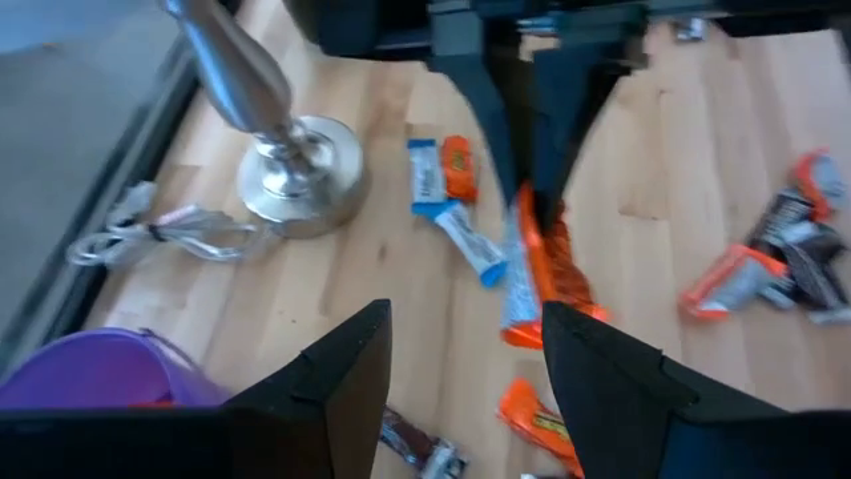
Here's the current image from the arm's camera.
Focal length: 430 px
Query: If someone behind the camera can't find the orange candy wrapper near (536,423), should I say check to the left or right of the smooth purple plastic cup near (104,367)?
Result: right
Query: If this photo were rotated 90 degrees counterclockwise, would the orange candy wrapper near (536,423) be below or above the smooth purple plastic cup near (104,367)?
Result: above
